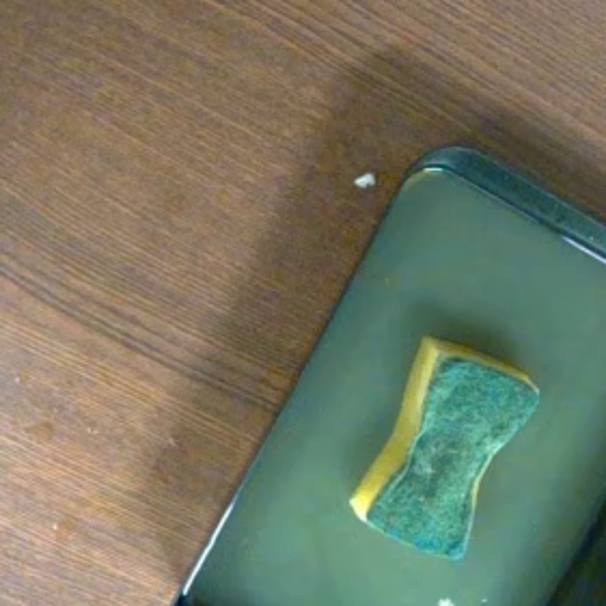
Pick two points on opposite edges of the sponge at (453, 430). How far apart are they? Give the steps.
Physical span ~ 9.6 cm
Endpoints: (403, 540), (487, 356)
Span in the image = sqrt((487 - 403)**2 + (540 - 356)**2) = 202 px
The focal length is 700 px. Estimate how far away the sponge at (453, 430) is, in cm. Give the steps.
Distance from the camera = focal length * physical span / span in the image = 700 * 9.6 / 202 = 33.3 cm
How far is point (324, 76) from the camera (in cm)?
33.2
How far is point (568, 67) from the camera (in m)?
0.340
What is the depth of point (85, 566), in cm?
34.8
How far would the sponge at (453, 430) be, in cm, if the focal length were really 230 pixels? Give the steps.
Distance from the camera = focal length * physical span / span in the image = 230 * 9.6 / 202 = 10.9 cm
